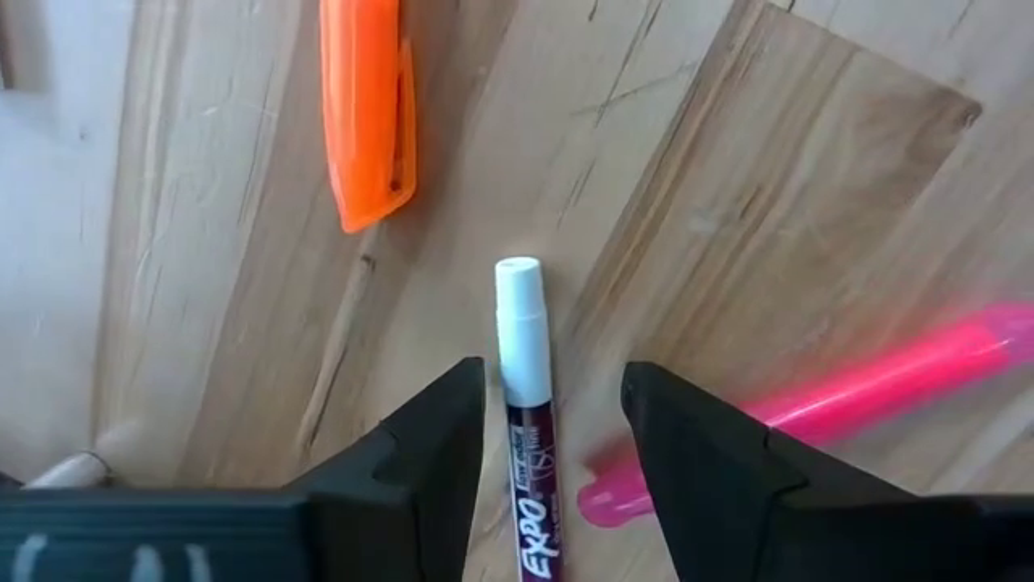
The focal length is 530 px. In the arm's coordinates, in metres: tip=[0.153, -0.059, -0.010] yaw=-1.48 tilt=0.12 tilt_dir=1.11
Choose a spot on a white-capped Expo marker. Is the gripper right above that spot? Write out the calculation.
White-capped Expo marker: at (524, 380)
Going straight down, the gripper lands at: (569, 388)
Error right in the image: about -0.009 m
Error up in the image: about 0.006 m
Image right, in the arm's axes = (cos(yaw), sin(yaw)) = (cos(-1.48), sin(-1.48)) = (0.091, -0.996)
Image up, in the arm's axes = (-sin(yaw), cos(yaw)) = (0.996, 0.091)
Move = error right * image right + error up * image up = -0.009 * (0.091, -0.996) + 0.006 * (0.996, 0.091) = (0.005, 0.010) m
Goal = tip + move = (0.153, -0.059) + (0.005, 0.010) = (0.158, -0.049) m
Length of the move = sqrt(0.005^2 + 0.010^2) = 0.011 m
Lined up (within 0.02 m)? 0.011 < 0.02, so yes
